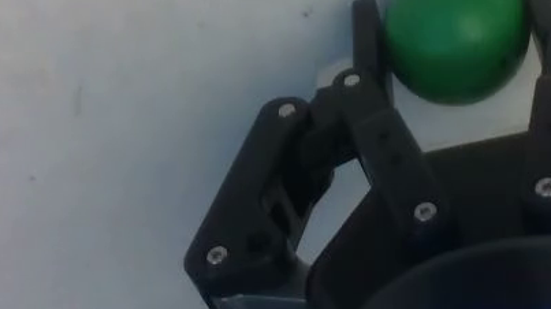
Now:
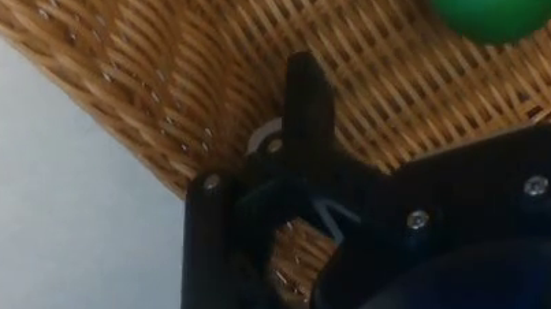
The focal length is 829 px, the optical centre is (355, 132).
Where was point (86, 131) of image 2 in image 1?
out of view
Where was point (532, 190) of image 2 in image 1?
moved
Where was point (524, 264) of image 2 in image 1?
on the gripper
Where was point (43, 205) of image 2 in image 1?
out of view
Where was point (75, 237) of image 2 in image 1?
out of view
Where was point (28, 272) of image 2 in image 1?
out of view
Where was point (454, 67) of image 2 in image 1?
out of view
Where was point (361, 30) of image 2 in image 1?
out of view
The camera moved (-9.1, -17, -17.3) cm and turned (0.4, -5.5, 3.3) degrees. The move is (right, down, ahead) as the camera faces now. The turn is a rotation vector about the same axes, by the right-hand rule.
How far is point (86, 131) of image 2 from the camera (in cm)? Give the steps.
Match in image 1: out of view, so can't triangulate
Estimated depth ~ 32.6 cm
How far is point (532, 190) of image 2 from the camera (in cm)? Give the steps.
Match in image 1: it moved, so can't triangulate
Estimated depth ~ 13.8 cm
